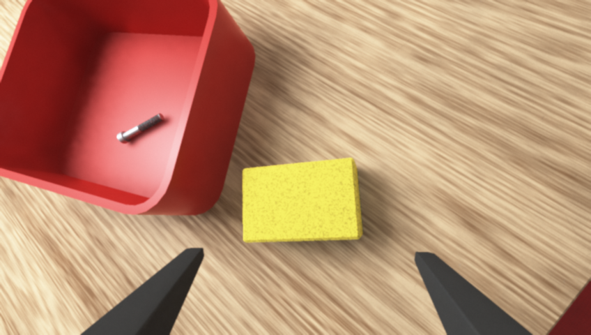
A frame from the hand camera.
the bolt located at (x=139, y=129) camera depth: 29.2 centimeters
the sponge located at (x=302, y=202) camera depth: 20.5 centimeters
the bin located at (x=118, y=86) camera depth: 32.2 centimeters
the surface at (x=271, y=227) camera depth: 20.8 centimeters
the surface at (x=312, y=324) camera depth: 22.5 centimeters
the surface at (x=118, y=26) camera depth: 32.2 centimeters
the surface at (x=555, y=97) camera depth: 20.6 centimeters
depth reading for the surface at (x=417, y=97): 23.2 centimeters
